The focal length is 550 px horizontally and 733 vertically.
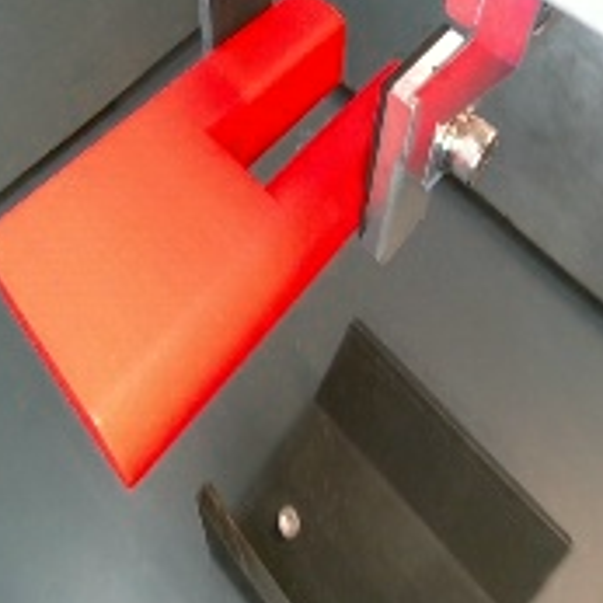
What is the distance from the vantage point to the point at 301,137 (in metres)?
0.367

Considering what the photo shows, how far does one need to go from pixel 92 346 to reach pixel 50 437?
0.198 meters

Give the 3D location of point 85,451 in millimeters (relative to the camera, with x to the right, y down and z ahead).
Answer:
(-110, 57, 277)

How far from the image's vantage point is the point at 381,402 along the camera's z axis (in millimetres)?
273

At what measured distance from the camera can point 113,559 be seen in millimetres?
259

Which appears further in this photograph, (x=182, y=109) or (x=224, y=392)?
(x=224, y=392)

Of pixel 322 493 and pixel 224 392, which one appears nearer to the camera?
pixel 322 493

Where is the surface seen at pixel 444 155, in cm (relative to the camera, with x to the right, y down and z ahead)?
(3.2, -2.5, 12.2)

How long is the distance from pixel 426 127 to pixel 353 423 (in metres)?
0.180

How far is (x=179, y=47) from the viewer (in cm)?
38.9

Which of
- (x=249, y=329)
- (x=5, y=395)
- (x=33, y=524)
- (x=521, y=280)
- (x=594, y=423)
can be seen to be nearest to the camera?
(x=249, y=329)

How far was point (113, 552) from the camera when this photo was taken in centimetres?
26.0

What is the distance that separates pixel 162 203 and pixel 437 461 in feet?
0.603

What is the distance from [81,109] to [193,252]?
268 mm

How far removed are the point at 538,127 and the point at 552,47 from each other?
1.41 inches

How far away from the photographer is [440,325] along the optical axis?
320 mm

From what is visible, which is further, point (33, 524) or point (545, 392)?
point (545, 392)

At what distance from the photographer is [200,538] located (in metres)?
0.267

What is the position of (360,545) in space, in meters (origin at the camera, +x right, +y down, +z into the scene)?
(0.028, 0.086, 0.265)

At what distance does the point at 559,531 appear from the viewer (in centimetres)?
24.5

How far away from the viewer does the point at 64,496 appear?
268 millimetres

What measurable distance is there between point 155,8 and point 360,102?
264 mm

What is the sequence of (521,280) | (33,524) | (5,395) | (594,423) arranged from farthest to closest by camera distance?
(521,280)
(594,423)
(5,395)
(33,524)
